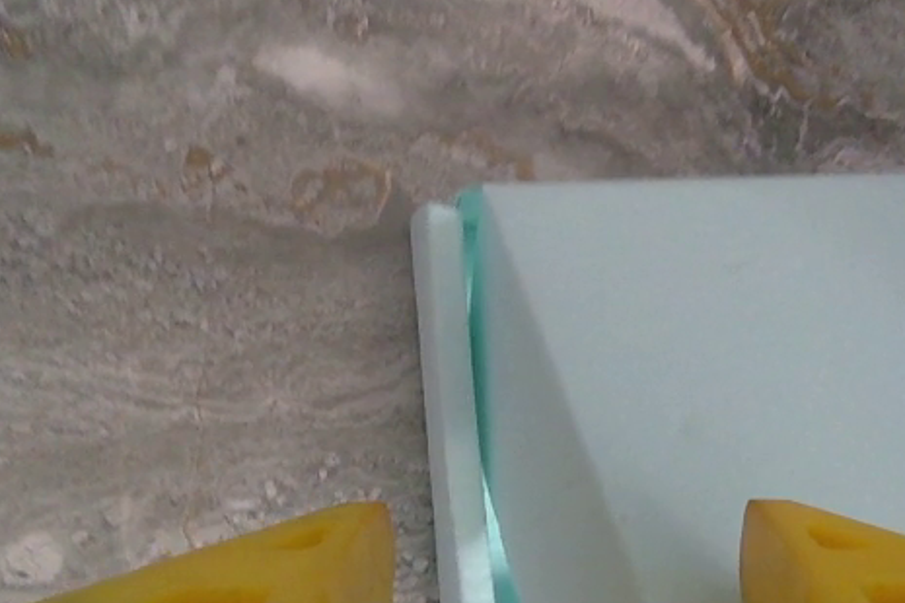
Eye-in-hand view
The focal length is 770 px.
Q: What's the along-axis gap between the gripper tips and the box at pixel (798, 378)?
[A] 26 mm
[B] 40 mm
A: [B] 40 mm
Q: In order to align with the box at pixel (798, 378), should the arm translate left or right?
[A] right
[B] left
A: [A] right
